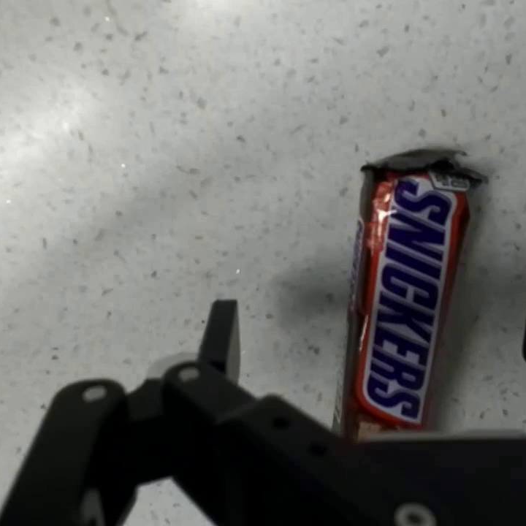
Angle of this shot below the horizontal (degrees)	73
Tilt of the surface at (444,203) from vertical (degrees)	78
